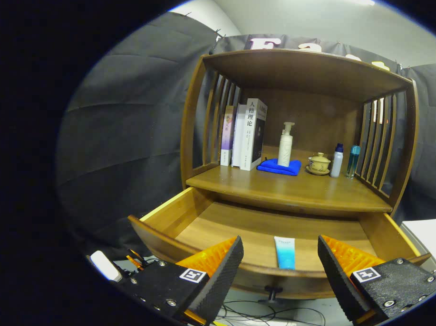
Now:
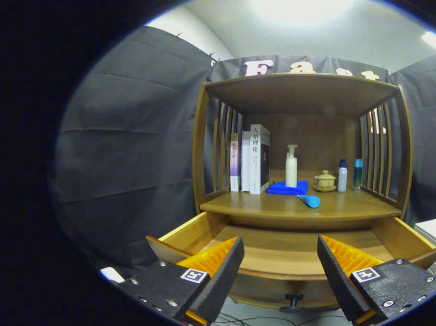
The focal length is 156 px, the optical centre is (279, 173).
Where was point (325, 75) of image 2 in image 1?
[334, 57]
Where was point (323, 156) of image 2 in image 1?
[320, 138]
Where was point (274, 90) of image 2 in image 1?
[278, 65]
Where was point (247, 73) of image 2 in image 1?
[252, 48]
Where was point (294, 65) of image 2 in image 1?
[302, 45]
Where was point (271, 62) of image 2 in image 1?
[279, 41]
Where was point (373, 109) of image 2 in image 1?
[379, 98]
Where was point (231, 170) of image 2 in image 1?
[223, 143]
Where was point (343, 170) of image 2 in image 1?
[339, 154]
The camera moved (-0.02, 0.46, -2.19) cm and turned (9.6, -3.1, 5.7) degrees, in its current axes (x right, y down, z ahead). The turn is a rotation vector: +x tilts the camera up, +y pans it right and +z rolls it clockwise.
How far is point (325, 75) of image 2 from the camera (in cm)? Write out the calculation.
Match in image 1: (334, 57)
Lens distortion: too large to triangulate
Depth by eye ≈ 28.5 cm
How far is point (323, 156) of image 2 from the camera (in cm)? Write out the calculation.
Match in image 1: (320, 138)
Lens distortion: too large to triangulate
Depth by eye ≈ 64.8 cm
